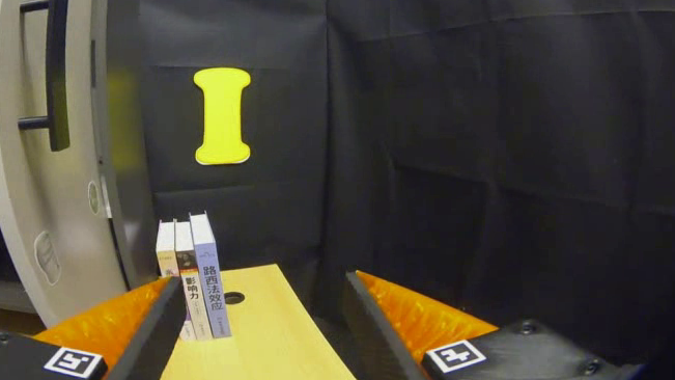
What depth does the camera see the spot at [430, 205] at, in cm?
The spot at [430, 205] has a depth from the camera of 83.0 cm.
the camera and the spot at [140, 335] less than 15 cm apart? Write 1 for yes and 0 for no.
1
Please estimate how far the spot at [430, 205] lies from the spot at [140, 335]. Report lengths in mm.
From the spot at [430, 205] to the spot at [140, 335] it is 800 mm.
